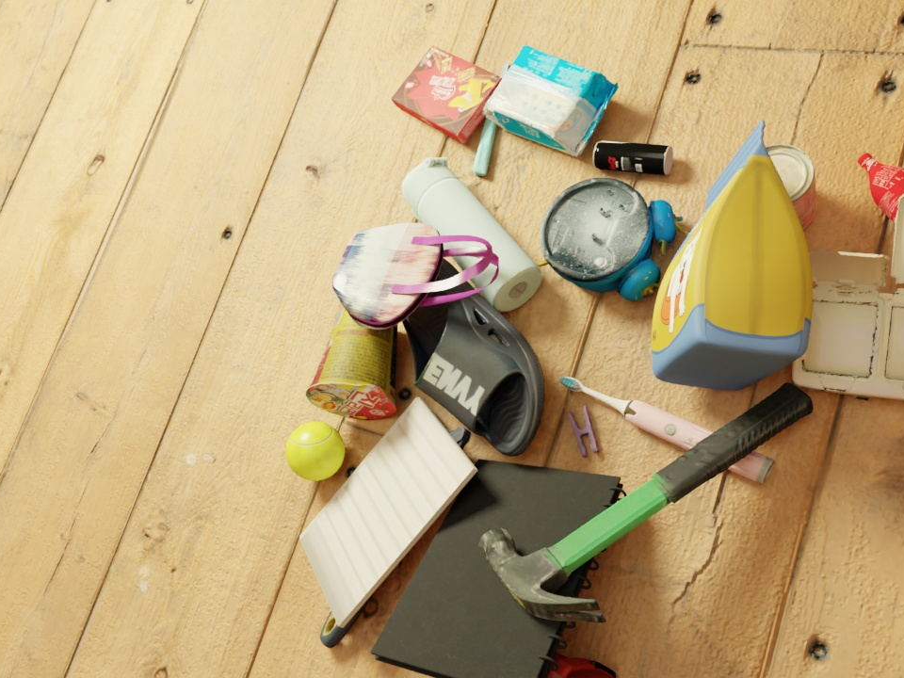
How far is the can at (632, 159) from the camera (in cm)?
93.7
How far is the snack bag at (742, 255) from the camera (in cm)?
78.4
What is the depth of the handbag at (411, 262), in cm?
89.6
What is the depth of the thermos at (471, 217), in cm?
97.4
